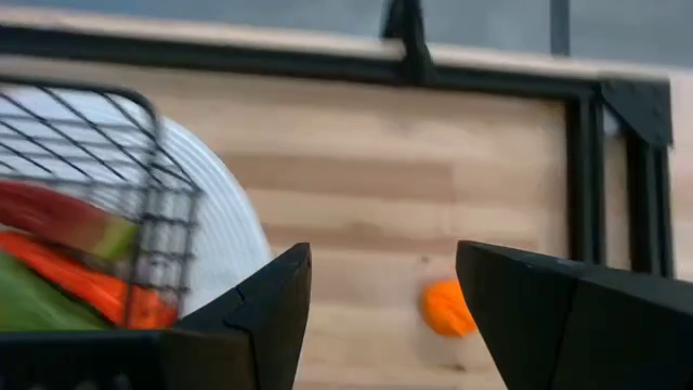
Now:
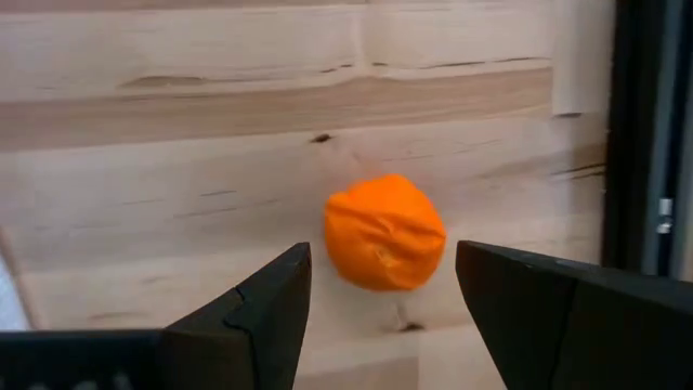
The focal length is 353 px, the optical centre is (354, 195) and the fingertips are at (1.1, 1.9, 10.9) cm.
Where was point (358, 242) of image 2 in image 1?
[442, 310]
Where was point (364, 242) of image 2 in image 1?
[445, 309]
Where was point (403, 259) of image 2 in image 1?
[460, 319]
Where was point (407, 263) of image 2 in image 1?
[461, 322]
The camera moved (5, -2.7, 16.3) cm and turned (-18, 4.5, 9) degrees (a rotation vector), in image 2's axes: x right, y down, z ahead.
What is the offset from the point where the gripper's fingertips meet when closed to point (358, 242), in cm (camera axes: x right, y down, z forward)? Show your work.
Match in image 1: (442, 310)
Lens distortion: small
Corrected for the turn = (442, 310) rotated by (18, -4.5, -9) degrees = (417, 183)
Disparity in x = 417 - 358 = 59 px
Pixels from centre = 417 - 354 = 63 px
Depth = (focal length × move right - pixels from centre × move ahead) / disparity = (353 × 5 - 63 × 16.3) / 59 = (1765 - 1026.9) / 59 = 738.1 / 59 = 12.5 cm
Right of the camera = (x - centre x) × depth / focal length = (358 - 354) × 12.5 / 353 = 0.1 cm
Down from the camera = (y - centre y) × depth / focal length = (242 - 195) × 12.5 / 353 = 1.7 cm
From the fingertips = (right, down, depth) - fingertips = (0.1, 1.7, 12.5) - (1.1, 1.9, 10.9) = (-1.0, -0.2, 1.6) cm
Is that point where the fingertips would close? maybe
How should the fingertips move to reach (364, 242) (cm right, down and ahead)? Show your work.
Match in image 1: (445, 309)
Lens distortion: small
Corrected for the turn = (445, 309) rotated by (18, -4.5, -9) degrees = (420, 181)
Disparity in y = 181 - 242 = -61 px
Pixels from centre = 181 - 195 = -14 px
Depth = (focal length × move down - pixels from centre × move ahead) / disparity = (353 × (-2.7) - (-14) × 16.3) / (-61) = (-953.1 - (-228.2)) / (-61) = -724.9 / (-61) = 11.9 cm
Right of the camera = (x - centre x) × depth / focal length = (364 - 354) × 11.9 / 353 = 0.3 cm
Down from the camera = (y - centre y) × depth / focal length = (242 - 195) × 11.9 / 353 = 1.6 cm
From the fingertips = (right, down, depth) - fingertips = (0.3, 1.6, 11.9) - (1.1, 1.9, 10.9) = (-0.8, -0.3, 1.0) cm
Is that point where the fingertips would close? maybe
